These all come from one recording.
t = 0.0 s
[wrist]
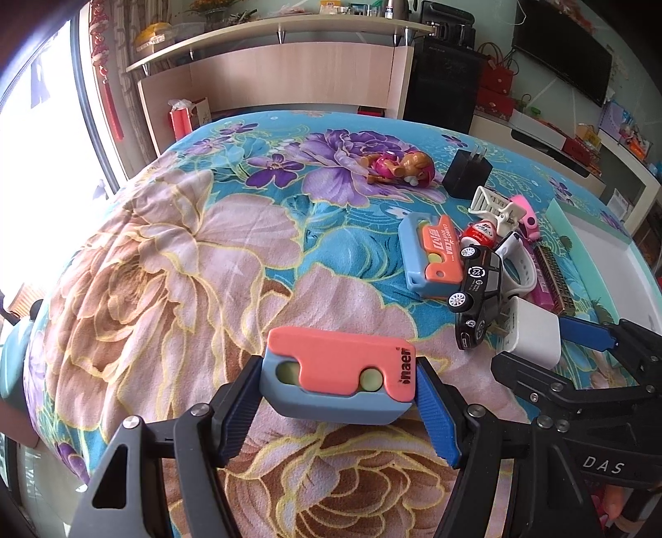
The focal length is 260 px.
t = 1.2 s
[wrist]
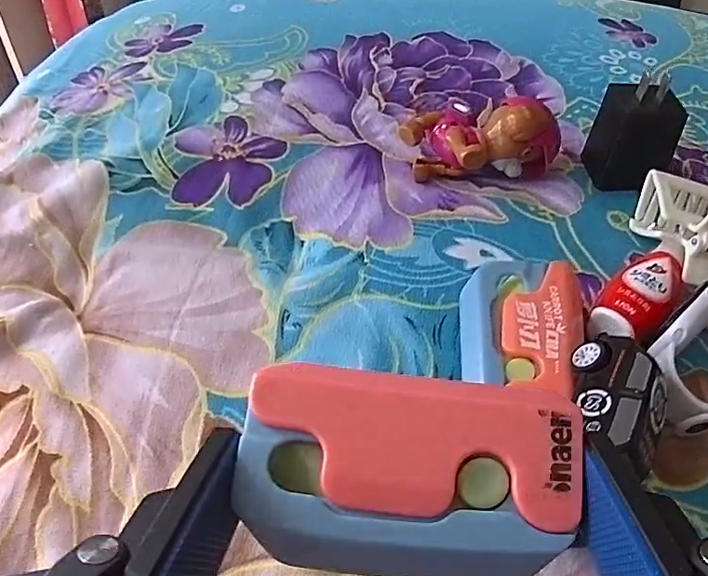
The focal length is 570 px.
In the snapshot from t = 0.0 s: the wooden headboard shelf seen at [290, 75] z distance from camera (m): 1.009
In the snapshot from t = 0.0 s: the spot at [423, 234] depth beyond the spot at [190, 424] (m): 0.111
